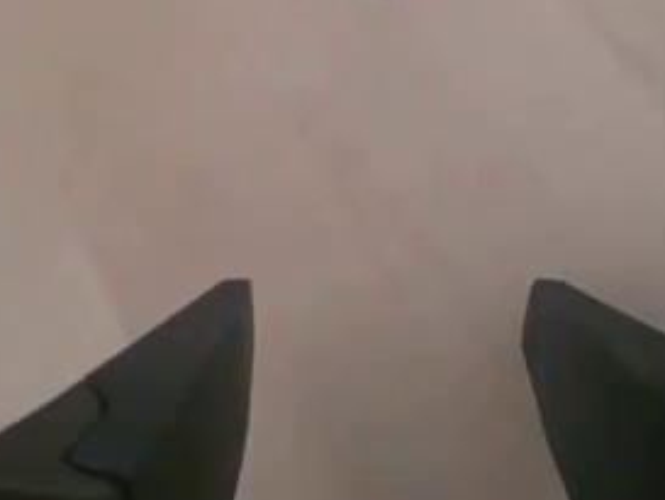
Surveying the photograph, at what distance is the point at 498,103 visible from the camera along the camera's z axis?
10.9 centimetres

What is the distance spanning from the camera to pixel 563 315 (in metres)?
0.10

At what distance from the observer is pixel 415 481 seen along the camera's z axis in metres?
0.11

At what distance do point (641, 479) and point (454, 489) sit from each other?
3.2 centimetres

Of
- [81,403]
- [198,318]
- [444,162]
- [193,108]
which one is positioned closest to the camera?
[81,403]

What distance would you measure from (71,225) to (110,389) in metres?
0.08

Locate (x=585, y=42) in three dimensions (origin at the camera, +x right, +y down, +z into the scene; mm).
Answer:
(34, -28, 104)

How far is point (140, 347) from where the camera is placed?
82mm

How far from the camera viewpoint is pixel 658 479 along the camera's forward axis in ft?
0.25

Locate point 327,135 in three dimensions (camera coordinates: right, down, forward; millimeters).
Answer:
(-1, -18, 120)

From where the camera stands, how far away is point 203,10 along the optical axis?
13.3 centimetres

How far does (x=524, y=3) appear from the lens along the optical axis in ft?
0.36

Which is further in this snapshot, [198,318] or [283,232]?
[283,232]

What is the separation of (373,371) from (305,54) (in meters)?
0.05

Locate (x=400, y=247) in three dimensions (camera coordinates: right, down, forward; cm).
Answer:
(1.0, 0.0, 11.3)

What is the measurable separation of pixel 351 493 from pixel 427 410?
16mm

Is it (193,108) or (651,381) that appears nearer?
(651,381)

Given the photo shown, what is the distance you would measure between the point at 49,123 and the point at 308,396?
72mm

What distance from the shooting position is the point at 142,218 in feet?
0.44

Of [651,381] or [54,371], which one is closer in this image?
[651,381]

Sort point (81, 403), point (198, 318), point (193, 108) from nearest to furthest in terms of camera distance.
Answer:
point (81, 403)
point (198, 318)
point (193, 108)

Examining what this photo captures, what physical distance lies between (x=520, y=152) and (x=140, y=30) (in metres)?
0.07

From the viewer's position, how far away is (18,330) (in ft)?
0.47
